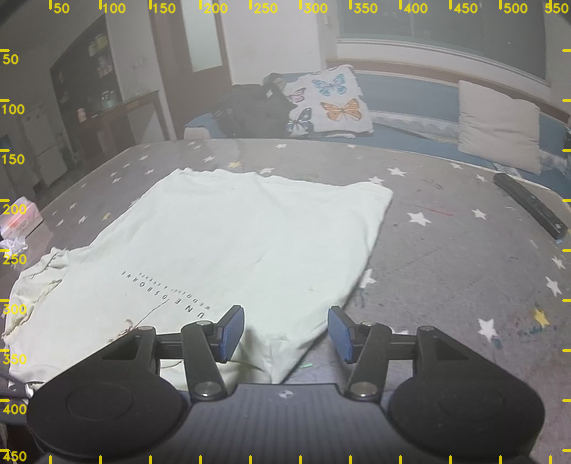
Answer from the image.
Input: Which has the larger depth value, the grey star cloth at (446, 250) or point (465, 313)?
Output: The grey star cloth at (446, 250)
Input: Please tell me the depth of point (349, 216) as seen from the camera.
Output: Approx. 28.1 cm
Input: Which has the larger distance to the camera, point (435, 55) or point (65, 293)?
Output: Point (435, 55)
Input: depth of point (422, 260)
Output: Approx. 23.5 cm
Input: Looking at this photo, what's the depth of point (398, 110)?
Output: Approx. 141.9 cm
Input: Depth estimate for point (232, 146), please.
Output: Approx. 53.0 cm
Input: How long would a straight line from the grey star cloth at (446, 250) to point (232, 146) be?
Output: Approx. 45.9 cm
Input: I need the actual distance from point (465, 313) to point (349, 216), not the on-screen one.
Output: Approx. 15.7 cm
